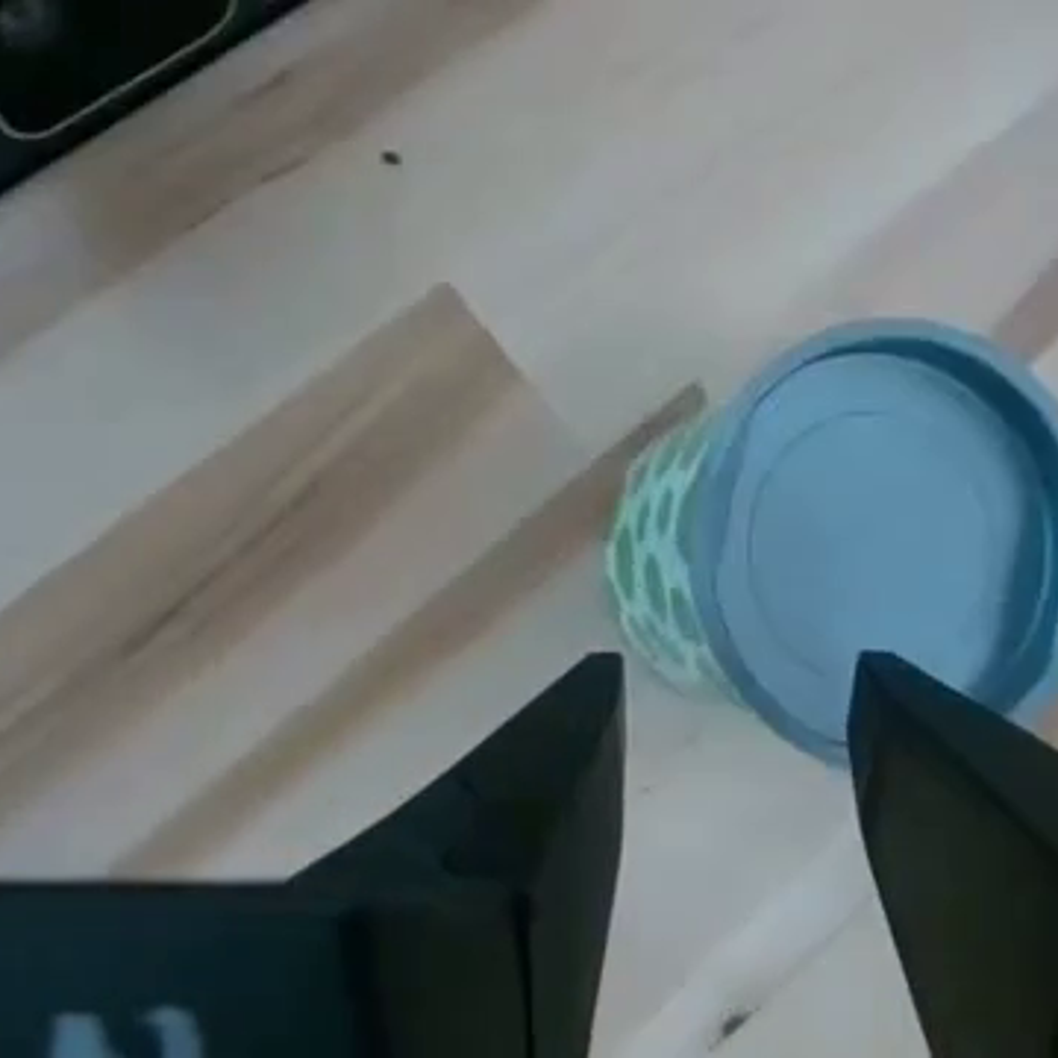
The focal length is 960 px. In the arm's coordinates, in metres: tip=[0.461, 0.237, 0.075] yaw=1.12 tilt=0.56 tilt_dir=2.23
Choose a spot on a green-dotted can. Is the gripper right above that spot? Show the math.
Green-dotted can: at (891, 545)
Where the gripper would land: (703, 691)
Error right in the image ≈ 0.030 m
Error up in the image ≈ 0.020 m
Image right, in the arm's axes = (cos(yaw), sin(yaw)) = (cos(1.12), sin(1.12)) = (0.436, 0.900)
Image up, in the arm's axes = (-sin(yaw), cos(yaw)) = (-0.900, 0.436)
Move = error right · image right + error up · image up = 0.030 · (0.436, 0.900) + 0.020 · (-0.900, 0.436) = (-0.005, 0.036) m
Target = tip + move = (0.461, 0.237) + (-0.005, 0.036) = (0.456, 0.273) m
Length of the move = √((-0.005)² + 0.036²) = 0.036 m
Lined up (within 0.02 m)? 0.036 ≥ 0.02, so no
